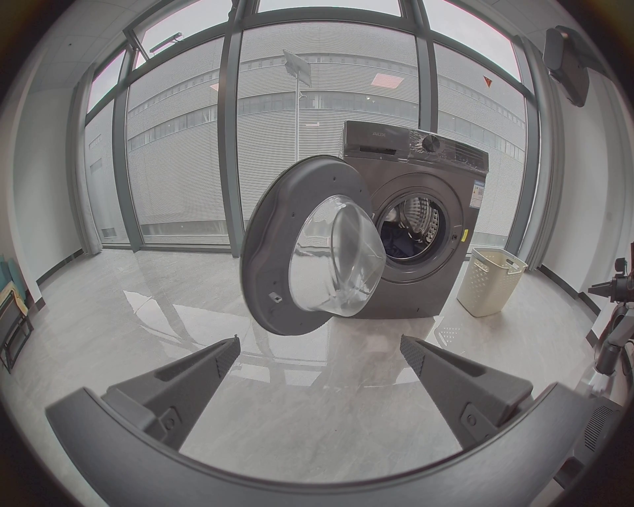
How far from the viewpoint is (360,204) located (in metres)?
0.443

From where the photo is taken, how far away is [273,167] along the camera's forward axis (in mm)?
1199

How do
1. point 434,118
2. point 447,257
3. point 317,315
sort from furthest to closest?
point 434,118, point 447,257, point 317,315

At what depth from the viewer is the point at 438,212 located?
57.7 cm

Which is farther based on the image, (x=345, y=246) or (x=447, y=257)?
(x=447, y=257)

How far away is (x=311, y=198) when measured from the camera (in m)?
0.297

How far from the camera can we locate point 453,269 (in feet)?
2.121

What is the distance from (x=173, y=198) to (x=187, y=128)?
65.1 centimetres

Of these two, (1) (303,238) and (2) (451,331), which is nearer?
(1) (303,238)

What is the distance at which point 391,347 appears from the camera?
657 millimetres

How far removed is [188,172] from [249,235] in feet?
5.042

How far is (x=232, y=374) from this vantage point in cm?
52.9

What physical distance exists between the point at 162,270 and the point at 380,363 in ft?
5.501

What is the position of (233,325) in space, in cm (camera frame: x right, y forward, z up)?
(-40.3, 74.6, -35.3)

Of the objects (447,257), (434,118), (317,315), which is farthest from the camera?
(434,118)

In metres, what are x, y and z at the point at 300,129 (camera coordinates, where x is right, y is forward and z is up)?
(-0.117, 1.070, 0.891)

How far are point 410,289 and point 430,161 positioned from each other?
0.533 m

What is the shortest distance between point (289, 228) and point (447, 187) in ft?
1.967

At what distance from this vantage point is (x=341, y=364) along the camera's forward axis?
598 mm

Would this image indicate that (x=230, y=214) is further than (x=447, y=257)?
Yes

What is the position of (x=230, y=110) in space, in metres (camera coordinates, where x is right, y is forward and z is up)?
(-0.619, 0.931, 1.035)

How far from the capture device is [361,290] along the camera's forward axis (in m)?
0.402

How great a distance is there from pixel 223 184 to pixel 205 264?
0.657 metres
